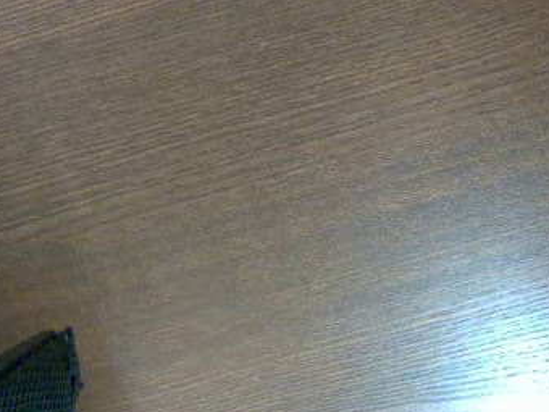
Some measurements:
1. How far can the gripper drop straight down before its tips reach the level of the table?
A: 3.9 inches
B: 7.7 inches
B
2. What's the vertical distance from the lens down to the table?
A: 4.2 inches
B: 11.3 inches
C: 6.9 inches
B
